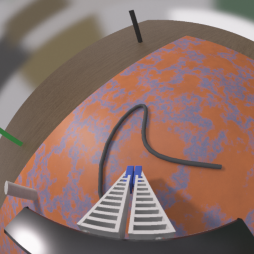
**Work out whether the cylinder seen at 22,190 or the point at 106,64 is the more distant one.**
the point at 106,64

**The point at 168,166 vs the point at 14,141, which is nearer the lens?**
the point at 168,166

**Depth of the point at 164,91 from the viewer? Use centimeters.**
18.7 centimeters

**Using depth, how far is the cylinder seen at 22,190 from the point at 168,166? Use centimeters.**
24.9 centimeters

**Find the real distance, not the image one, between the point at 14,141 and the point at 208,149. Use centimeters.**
269.2 centimeters

